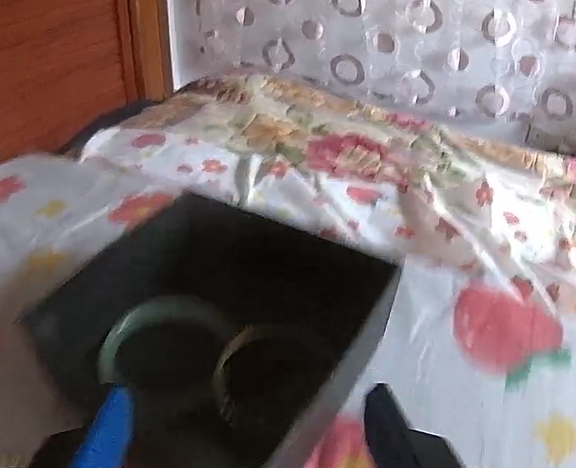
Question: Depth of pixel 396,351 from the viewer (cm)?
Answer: 23.6

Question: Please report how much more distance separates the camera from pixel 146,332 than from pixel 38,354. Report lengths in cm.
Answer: 6.0

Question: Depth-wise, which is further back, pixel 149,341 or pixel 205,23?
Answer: pixel 205,23

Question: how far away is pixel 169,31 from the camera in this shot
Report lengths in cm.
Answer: 212.4

